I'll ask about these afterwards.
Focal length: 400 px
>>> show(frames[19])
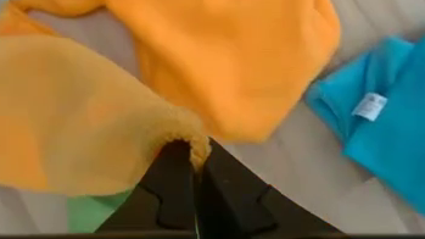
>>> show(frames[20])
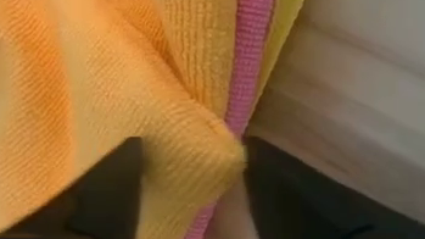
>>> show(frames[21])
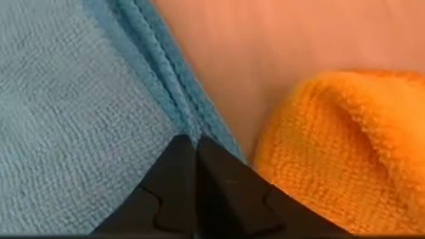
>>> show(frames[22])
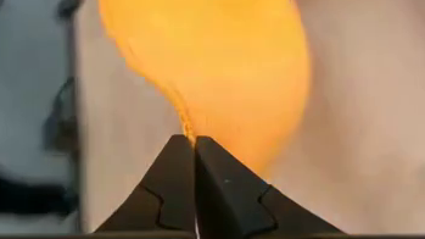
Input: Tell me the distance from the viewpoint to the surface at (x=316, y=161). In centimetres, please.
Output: approximately 43.4 cm
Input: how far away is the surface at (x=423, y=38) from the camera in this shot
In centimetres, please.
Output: approximately 43.0 cm
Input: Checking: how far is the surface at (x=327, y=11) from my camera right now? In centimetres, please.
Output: approximately 48.0 cm
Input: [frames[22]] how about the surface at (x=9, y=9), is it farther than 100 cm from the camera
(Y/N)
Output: Y
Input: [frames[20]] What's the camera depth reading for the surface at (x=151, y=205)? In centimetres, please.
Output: approximately 11.3 cm
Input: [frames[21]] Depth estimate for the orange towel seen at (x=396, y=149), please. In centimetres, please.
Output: approximately 11.3 cm
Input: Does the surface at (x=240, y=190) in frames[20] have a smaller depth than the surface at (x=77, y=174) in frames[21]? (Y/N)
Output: N
